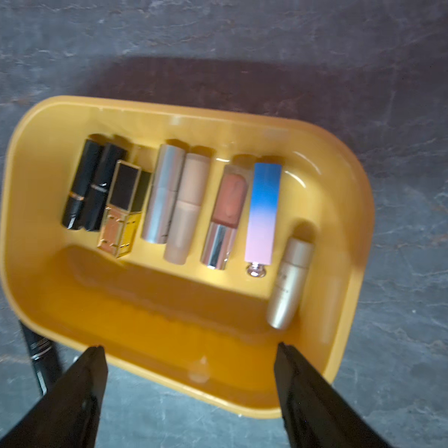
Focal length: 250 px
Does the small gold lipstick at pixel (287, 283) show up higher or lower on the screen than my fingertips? Higher.
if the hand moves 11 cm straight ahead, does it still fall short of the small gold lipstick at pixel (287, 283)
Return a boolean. False
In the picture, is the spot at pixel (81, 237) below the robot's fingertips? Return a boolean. False.
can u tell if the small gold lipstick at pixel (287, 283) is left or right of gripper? Right.
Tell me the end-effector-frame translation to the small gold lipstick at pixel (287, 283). Right: 7.2 cm, then down: 3.4 cm, then forward: 8.4 cm.
